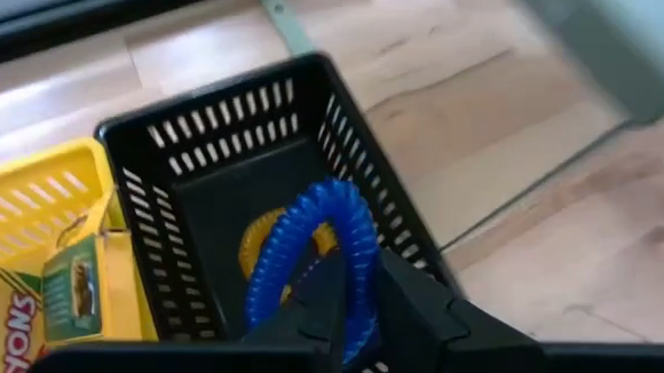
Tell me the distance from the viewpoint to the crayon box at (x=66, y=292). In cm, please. 13.6 cm
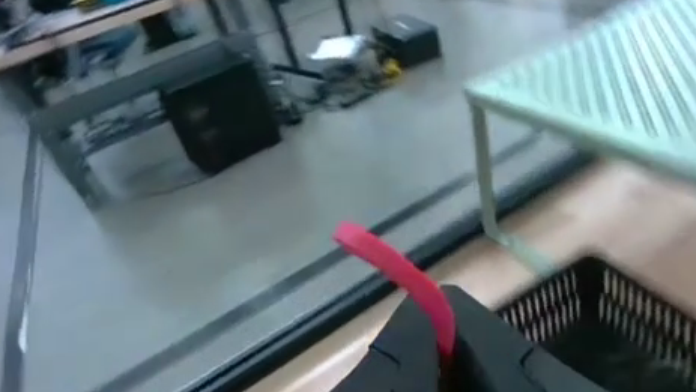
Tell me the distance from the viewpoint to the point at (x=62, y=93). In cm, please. 313.7 cm
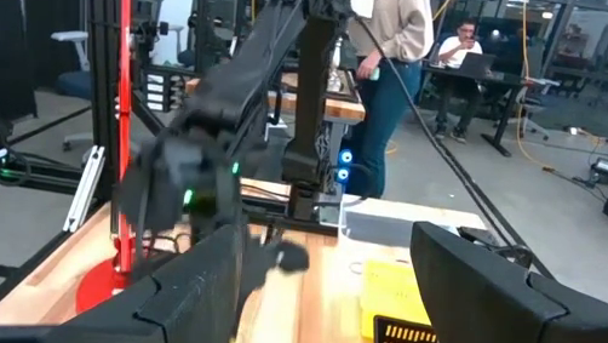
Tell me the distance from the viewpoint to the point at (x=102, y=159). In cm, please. 68.7 cm
